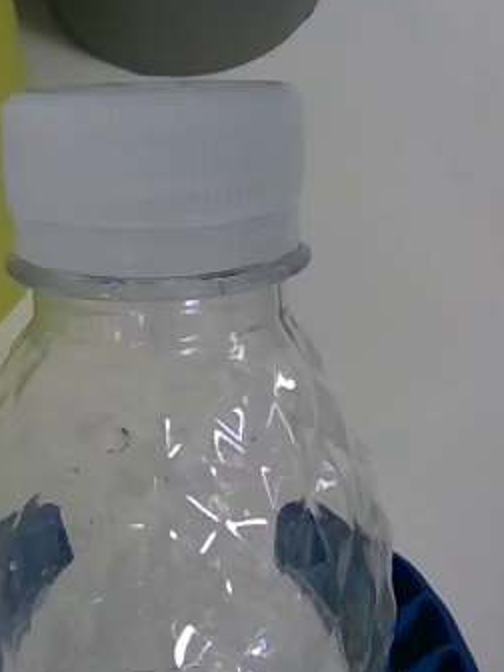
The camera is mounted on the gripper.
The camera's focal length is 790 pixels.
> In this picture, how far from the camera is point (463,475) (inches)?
13.0in.
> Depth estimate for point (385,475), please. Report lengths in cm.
33.1cm.
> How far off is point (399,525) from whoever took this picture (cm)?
32.4cm.
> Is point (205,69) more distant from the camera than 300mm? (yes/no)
Yes.
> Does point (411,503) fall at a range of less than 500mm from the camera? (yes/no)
Yes.
